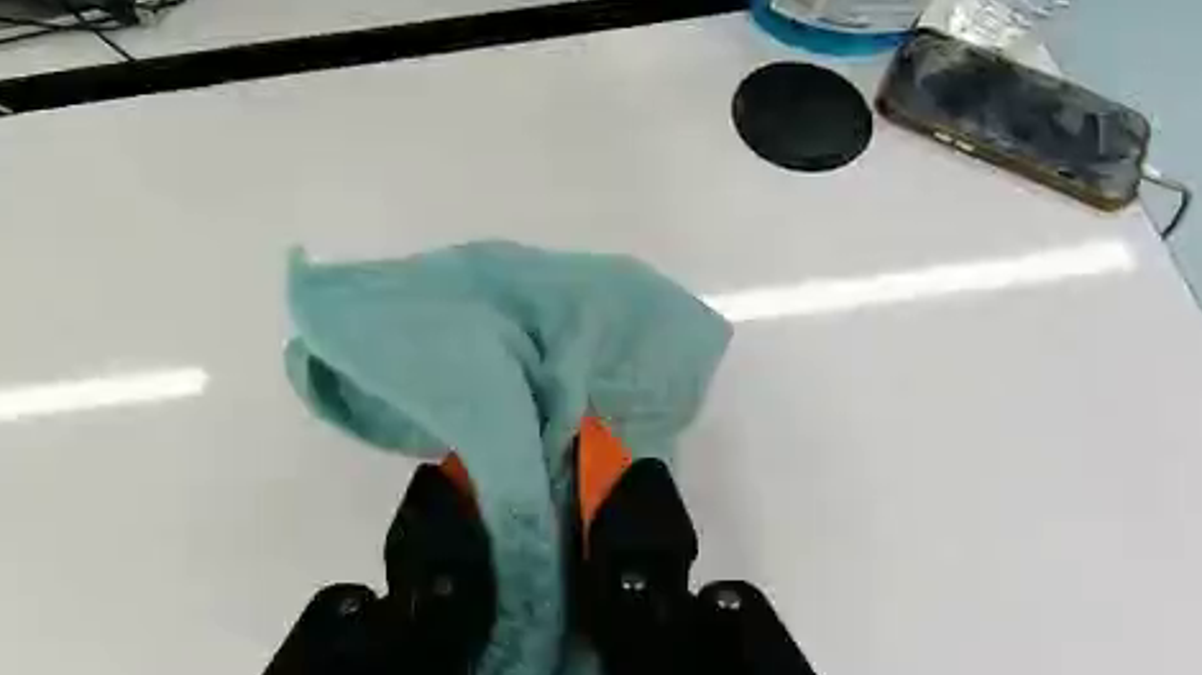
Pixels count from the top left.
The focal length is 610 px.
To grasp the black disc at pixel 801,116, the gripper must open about 0.089 m.
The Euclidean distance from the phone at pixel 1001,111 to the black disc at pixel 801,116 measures 0.125 m.
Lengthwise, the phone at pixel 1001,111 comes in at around 0.163 m.
